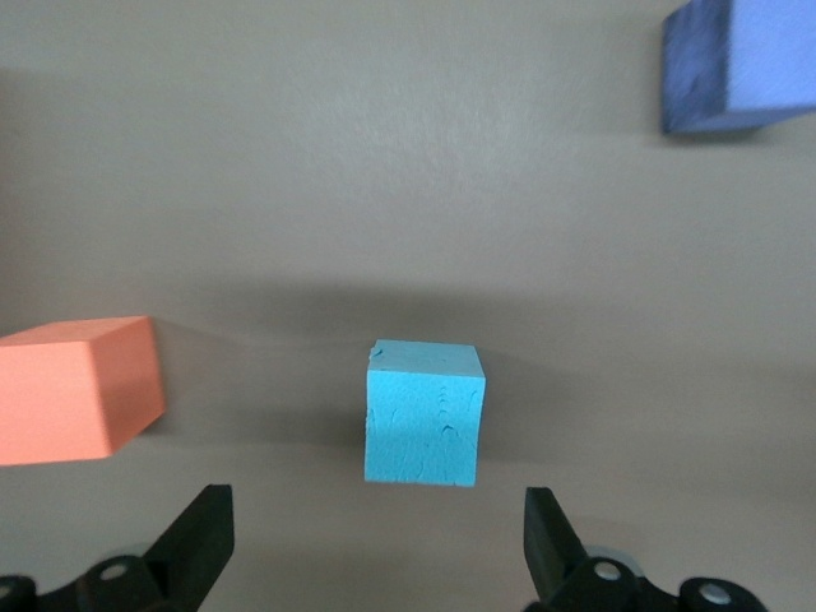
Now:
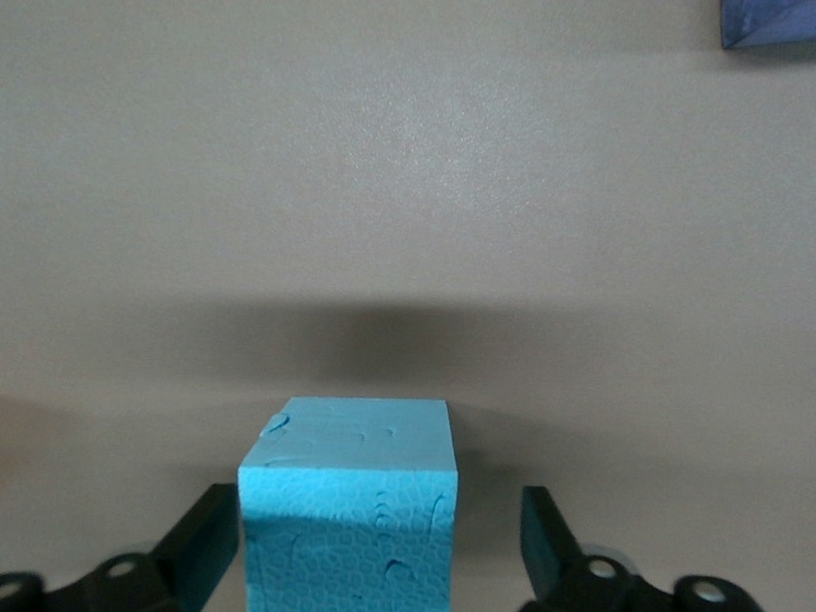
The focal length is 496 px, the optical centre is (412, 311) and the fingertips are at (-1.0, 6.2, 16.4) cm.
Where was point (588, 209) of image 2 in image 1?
[571, 230]
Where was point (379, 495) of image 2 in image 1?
[442, 389]
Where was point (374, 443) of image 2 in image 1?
[436, 363]
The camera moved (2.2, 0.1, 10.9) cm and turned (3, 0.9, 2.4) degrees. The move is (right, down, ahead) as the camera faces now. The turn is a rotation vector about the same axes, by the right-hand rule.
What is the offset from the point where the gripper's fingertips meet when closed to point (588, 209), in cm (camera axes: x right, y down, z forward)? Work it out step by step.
Same point in image 1: (571, 230)
Lens distortion: small
Without the rotation = (571, 230) rotated by (-3, -0.9, -2.4) degrees = (558, 250)
Parallax in y = 250 - 209 = 41 px
Pixels from centre = 250 - 311 = -61 px
Depth = (focal length * move down - pixels from centre * move ahead) / parallax = (496 * 0.1 - (-61) * 10.9) / 41 = (49.6 - (-664.9)) / 41 = 714.5 / 41 = 17.4 cm
Right of the camera = (x - centre x) * depth / focal length = (588 - 412) * 17.4 / 496 = 6.2 cm
Down from the camera = (y - centre y) * depth / focal length = (209 - 311) * 17.4 / 496 = -3.6 cm
From the fingertips = (right, down, depth) - fingertips = (6.2, -3.6, 17.4) - (-1.0, 6.2, 16.4) = (7.2, -9.8, 1.0) cm
Between the fingers? no
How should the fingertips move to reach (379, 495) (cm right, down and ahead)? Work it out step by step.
Same point in image 1: (442, 389)
Lens distortion: small
Without the rotation = (442, 389) rotated by (-3, -0.9, -2.4) degrees = (438, 415)
Parallax in y = 415 - 495 = -80 px
Pixels from centre = 415 - 311 = 104 px
Depth = (focal length * move down - pixels from centre * move ahead) / parallax = (496 * 0.1 - 104 * 10.9) / (-80) = (49.6 - 1133.6) / (-80) = -1084 / (-80) = 13.6 cm
Right of the camera = (x - centre x) * depth / focal length = (379 - 412) * 13.6 / 496 = -0.9 cm
Down from the camera = (y - centre y) * depth / focal length = (495 - 311) * 13.6 / 496 = 5.0 cm
From the fingertips = (right, down, depth) - fingertips = (-0.9, 5.0, 13.6) - (-1.0, 6.2, 16.4) = (0.1, -1.2, -2.8) cm
Between the fingers? maybe
